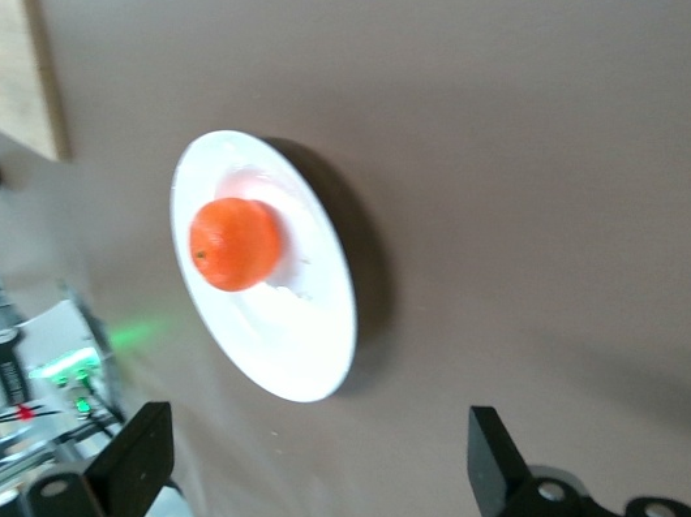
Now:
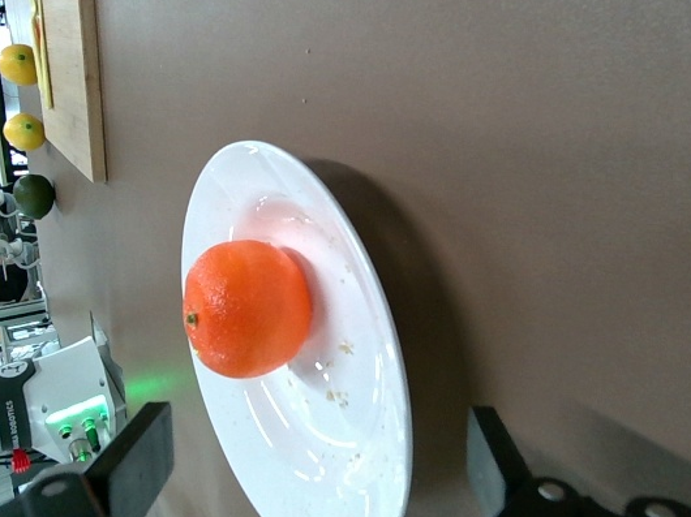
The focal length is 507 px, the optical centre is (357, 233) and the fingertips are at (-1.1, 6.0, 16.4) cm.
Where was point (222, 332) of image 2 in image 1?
[225, 260]
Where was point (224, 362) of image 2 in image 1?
[227, 280]
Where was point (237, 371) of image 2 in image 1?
[236, 285]
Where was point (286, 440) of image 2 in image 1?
[269, 331]
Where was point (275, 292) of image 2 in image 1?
[255, 230]
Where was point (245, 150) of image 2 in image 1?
[222, 137]
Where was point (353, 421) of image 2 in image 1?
[315, 307]
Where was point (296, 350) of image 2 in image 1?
[272, 268]
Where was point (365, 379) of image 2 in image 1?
[321, 278]
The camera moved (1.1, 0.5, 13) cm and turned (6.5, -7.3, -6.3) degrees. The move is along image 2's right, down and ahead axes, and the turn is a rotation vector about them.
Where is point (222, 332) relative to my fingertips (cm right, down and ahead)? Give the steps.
In image 1: (225, 260)
Lens distortion: small
With the camera's turn undone = (225, 260) rotated by (-6.5, 7.3, 6.3) degrees = (286, 306)
Parallax in x = 286 - 222 = 64 px
Pixels from centre = 286 - 357 = -71 px
Depth = (focal length * move right - pixels from centre * move ahead) / parallax = (507 * 1.1 - (-71) * 13) / 64 = (557.7 - (-923)) / 64 = 1480.7 / 64 = 23.1 cm
Right of the camera = (x - centre x) * depth / focal length = (222 - 357) * 23.1 / 507 = -6.2 cm
Down from the camera = (y - centre y) * depth / focal length = (332 - 233) * 23.1 / 507 = 4.5 cm
From the fingertips = (right, down, depth) - fingertips = (-6.2, 4.5, 23.1) - (-1.1, 6.0, 16.4) = (-5.1, -1.5, 6.7) cm
Between the fingers? no
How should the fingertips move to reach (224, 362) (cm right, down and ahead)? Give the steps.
In image 1: (227, 280)
Lens distortion: small
With the camera's turn undone = (227, 280) rotated by (-6.5, 7.3, 6.3) degrees = (285, 326)
Parallax in x = 285 - 224 = 61 px
Pixels from centre = 285 - 357 = -72 px
Depth = (focal length * move right - pixels from centre * move ahead) / parallax = (507 * 1.1 - (-72) * 13) / 61 = (557.7 - (-936)) / 61 = 1493.7 / 61 = 24.5 cm
Right of the camera = (x - centre x) * depth / focal length = (224 - 357) * 24.5 / 507 = -6.4 cm
Down from the camera = (y - centre y) * depth / focal length = (362 - 233) * 24.5 / 507 = 6.2 cm
From the fingertips = (right, down, depth) - fingertips = (-6.4, 6.2, 24.5) - (-1.1, 6.0, 16.4) = (-5.3, 0.2, 8.1) cm
Between the fingers? no
